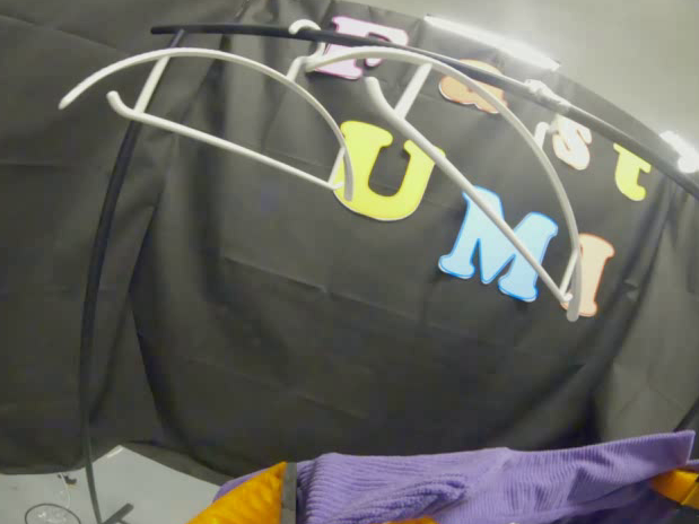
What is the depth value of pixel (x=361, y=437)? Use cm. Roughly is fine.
114 cm
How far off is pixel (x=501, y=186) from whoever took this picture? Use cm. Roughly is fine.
118 cm
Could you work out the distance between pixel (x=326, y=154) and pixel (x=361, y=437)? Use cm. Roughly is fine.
112 cm
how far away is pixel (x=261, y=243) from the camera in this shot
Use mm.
1085 mm
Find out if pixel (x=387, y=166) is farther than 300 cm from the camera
No
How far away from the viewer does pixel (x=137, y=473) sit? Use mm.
922 mm
